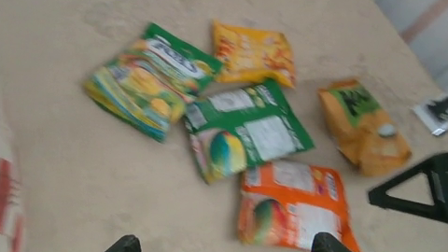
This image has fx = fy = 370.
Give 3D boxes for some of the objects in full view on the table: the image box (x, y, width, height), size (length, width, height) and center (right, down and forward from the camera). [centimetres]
- green snack bag: [84, 23, 138, 119], [16.3, 12.6, 3.4], [-9.6, -6.7, 51.4] cm
- green snack bag: [185, 78, 129, 105], [16.8, 12.2, 3.5], [2.7, 0.3, 52.4] cm
- brown snack bag: [318, 78, 94, 98], [16.5, 12.1, 5.3], [22.7, 0.4, 59.5] cm
- orange snack bag: [214, 21, 81, 67], [13.5, 11.6, 3.2], [5.1, -11.5, 60.4] cm

